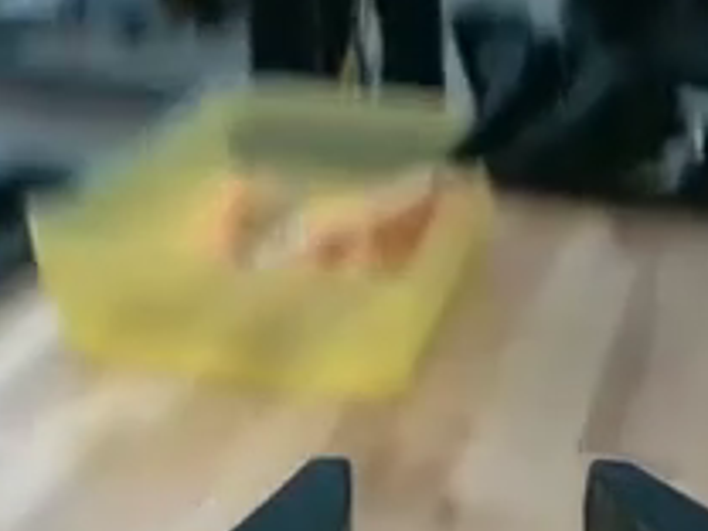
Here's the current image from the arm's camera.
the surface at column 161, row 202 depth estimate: 645 mm
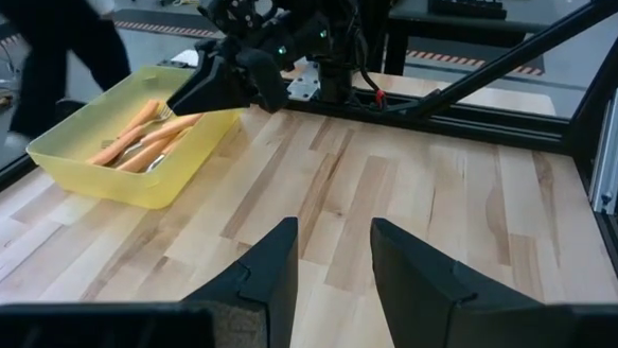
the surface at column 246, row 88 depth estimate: 366 mm
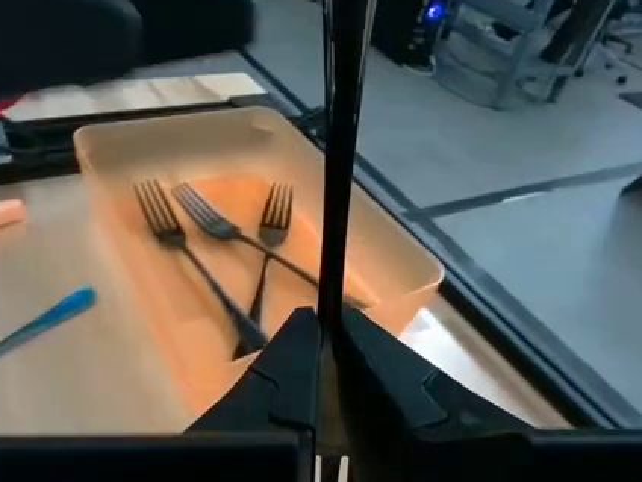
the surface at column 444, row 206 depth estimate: 2254 mm
